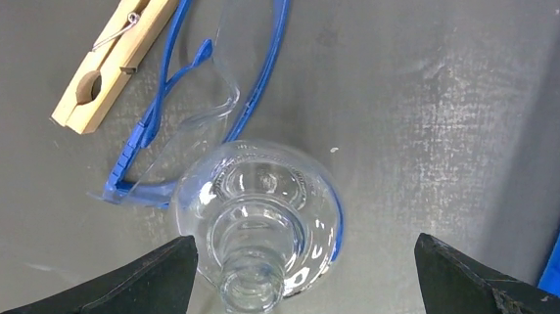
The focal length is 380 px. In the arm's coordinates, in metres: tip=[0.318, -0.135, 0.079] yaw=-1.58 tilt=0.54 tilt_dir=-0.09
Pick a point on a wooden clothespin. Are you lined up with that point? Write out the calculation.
Wooden clothespin: pixel (119, 43)
Going straight down, the gripper lands at: (303, 236)
Gap right in the picture ≈ -0.078 m
Gap up in the picture ≈ 0.077 m
Picture right, in the arm's axes = (cos(yaw), sin(yaw)) = (cos(-1.58), sin(-1.58)) = (-0.009, -1.000)
Picture up, in the arm's axes = (-sin(yaw), cos(yaw)) = (1.000, -0.009)
Move = gap right × picture right + gap up × picture up = -0.078 × (-0.009, -1.000) + 0.077 × (1.000, -0.009) = (0.078, 0.077) m
Target = tip + move = (0.318, -0.135) + (0.078, 0.077) = (0.396, -0.058) m
Distance to move = √(0.078² + 0.077²) = 0.110 m
Lined up (within 0.02 m)? 0.110 ≥ 0.02, so no
